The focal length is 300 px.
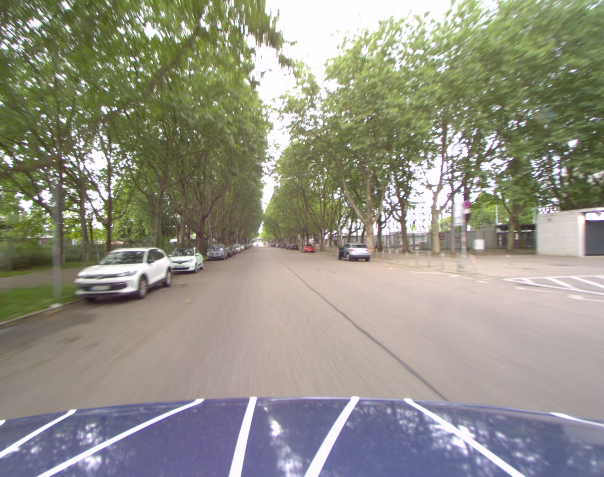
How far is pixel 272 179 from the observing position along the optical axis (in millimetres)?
71603

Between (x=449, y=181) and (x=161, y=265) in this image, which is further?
(x=449, y=181)

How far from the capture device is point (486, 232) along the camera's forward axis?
48.7 m

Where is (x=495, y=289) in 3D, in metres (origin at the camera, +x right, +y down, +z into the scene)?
(6.83, 1.87, 12.32)

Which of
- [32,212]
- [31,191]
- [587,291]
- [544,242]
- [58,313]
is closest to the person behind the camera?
[58,313]

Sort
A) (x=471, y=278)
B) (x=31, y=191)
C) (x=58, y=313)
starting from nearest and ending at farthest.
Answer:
(x=58, y=313), (x=471, y=278), (x=31, y=191)

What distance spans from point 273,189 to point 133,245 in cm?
4008

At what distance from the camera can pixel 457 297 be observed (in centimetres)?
1004

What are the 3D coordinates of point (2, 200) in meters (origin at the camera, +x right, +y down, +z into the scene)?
(-22.28, -2.87, 19.09)

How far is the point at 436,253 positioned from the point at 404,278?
20.0m

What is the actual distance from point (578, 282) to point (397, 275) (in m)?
6.53

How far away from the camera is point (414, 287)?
12111mm

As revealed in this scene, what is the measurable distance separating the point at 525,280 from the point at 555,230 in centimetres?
1713

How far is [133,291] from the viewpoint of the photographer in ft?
26.4

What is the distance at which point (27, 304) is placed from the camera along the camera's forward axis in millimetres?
7555

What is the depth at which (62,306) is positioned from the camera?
786cm

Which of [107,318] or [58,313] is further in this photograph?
[58,313]

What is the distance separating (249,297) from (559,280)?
44.2 ft

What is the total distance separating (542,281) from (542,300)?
5.12 meters

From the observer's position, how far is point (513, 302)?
950cm

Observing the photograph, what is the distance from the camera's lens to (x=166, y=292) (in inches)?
416

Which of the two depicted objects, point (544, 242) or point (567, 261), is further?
point (544, 242)

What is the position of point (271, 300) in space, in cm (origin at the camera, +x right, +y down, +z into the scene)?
(-99, 185, 883)
